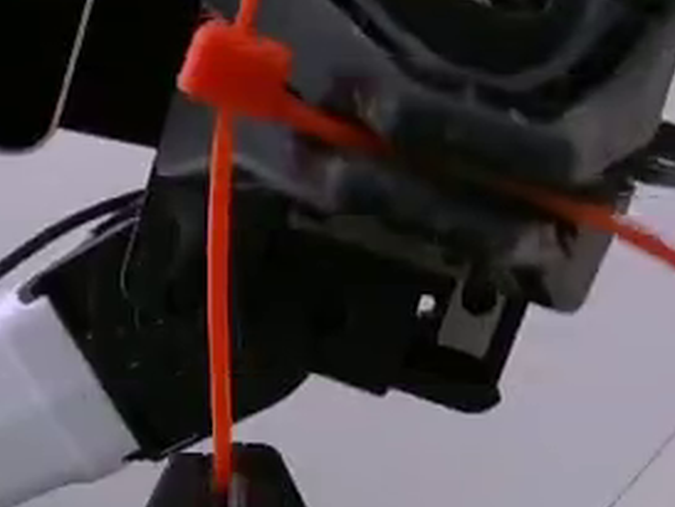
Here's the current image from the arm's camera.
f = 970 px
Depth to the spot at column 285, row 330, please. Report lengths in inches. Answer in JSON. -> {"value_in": 6.6}
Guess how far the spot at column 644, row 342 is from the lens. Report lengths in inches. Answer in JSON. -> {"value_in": 33.2}
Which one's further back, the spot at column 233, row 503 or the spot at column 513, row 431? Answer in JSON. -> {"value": "spot at column 513, row 431"}
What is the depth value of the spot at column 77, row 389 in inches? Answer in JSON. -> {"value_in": 9.8}
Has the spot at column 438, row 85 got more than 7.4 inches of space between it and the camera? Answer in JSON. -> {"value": false}
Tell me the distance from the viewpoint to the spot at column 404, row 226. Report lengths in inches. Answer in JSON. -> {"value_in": 3.1}
